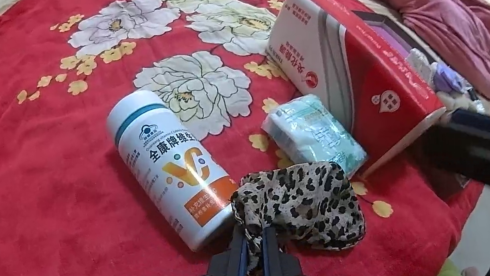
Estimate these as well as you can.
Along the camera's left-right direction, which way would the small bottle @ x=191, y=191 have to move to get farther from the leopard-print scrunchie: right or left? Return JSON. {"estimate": "left"}
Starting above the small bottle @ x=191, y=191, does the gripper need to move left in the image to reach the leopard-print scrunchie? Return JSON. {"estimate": "no"}
